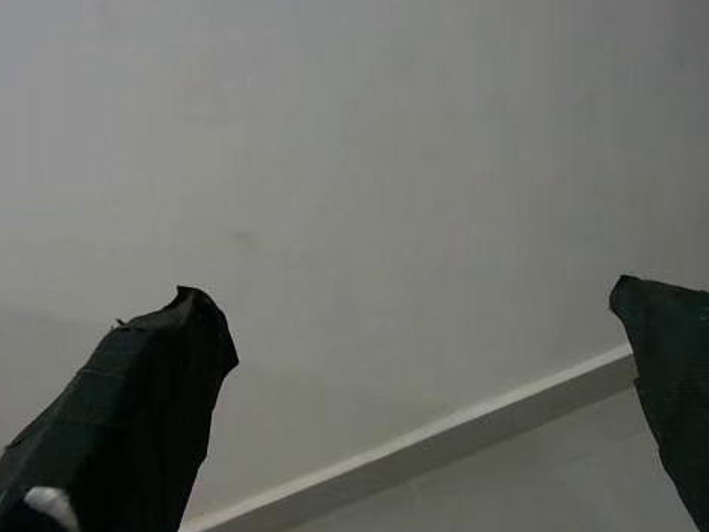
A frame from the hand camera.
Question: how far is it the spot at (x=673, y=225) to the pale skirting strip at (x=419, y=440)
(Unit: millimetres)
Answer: 478

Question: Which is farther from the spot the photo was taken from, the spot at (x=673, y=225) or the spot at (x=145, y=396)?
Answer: spot at (x=673, y=225)

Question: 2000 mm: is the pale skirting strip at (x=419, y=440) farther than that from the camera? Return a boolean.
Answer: False

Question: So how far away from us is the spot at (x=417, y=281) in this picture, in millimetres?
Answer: 780

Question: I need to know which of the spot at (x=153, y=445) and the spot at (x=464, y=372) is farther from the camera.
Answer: spot at (x=464, y=372)

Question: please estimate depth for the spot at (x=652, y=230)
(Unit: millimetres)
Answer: 810

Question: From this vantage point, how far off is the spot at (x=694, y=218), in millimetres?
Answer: 811

